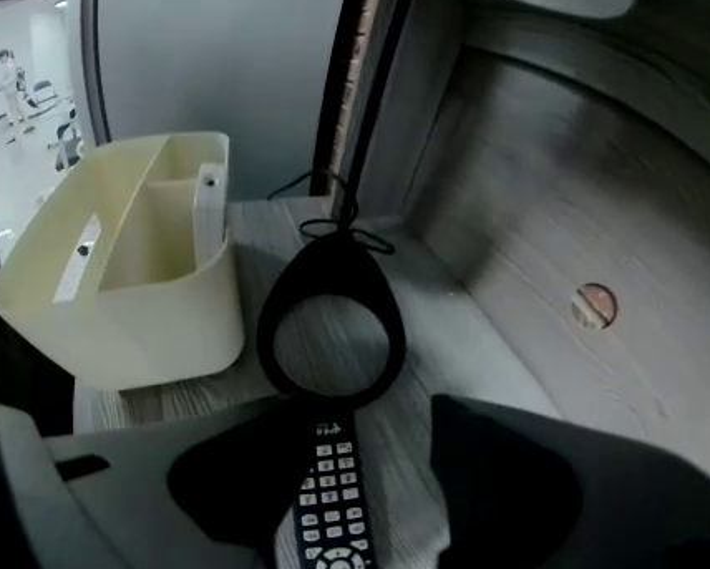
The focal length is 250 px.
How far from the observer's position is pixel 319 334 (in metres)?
0.243

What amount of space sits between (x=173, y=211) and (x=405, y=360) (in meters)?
0.244

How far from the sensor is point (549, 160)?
0.199m

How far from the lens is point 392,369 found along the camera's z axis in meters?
0.226

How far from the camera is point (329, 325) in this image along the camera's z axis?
252 millimetres

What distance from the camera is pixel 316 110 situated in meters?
0.532

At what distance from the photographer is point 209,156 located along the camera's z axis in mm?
227

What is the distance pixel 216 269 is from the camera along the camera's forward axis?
0.374ft

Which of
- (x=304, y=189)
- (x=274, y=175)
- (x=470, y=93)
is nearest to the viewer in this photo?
(x=470, y=93)

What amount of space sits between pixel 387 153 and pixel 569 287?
0.937 ft

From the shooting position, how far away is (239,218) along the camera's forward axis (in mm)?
334

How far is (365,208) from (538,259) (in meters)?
0.255

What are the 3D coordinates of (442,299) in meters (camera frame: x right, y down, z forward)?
(0.112, 0.020, 0.311)

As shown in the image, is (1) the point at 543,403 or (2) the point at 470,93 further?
(2) the point at 470,93

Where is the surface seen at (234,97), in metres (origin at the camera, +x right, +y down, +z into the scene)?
(-0.265, -0.403, 0.433)

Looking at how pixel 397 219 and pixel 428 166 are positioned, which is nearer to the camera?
pixel 428 166

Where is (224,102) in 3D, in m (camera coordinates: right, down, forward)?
(-0.286, -0.391, 0.432)

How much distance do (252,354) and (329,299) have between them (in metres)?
0.099

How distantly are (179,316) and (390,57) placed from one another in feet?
0.757

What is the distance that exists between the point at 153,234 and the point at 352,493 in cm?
24.0

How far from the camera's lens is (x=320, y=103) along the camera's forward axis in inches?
20.60

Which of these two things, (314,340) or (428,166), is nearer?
(314,340)

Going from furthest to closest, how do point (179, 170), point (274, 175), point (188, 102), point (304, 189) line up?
point (304, 189) → point (274, 175) → point (188, 102) → point (179, 170)
